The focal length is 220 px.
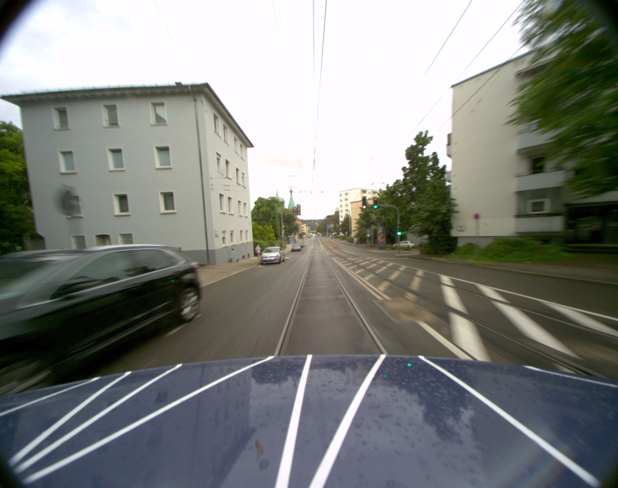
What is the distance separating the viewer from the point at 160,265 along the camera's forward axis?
415 centimetres

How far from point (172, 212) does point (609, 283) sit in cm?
2244

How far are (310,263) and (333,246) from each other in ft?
103

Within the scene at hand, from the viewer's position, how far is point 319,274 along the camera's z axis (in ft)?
36.7

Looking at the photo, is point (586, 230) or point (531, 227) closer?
point (531, 227)

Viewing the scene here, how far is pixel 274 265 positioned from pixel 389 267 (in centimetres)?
897

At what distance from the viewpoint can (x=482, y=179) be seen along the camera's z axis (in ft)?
55.1

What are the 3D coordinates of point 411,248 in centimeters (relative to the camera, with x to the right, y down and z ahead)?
(1689, 38, 3613)

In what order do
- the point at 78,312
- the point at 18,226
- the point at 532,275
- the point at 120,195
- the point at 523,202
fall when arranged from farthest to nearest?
1. the point at 18,226
2. the point at 120,195
3. the point at 523,202
4. the point at 532,275
5. the point at 78,312

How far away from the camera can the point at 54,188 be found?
53.4ft

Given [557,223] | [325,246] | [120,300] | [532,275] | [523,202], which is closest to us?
[120,300]

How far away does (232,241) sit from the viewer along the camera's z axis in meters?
20.5

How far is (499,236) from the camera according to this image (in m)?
16.5

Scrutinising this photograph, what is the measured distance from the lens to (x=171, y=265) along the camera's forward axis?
4477mm

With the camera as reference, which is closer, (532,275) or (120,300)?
(120,300)

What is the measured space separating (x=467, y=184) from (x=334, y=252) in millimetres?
18343

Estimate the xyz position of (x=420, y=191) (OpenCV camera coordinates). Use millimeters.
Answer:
(12692, -6282, 24887)

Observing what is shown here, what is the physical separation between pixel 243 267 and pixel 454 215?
17892 millimetres

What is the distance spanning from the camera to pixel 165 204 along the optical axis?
18650 mm

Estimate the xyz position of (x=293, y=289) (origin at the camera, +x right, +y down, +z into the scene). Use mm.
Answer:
(-629, 1589, 8043)

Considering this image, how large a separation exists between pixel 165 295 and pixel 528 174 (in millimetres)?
21728

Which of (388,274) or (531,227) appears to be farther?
(531,227)

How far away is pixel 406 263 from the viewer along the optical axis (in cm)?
1534
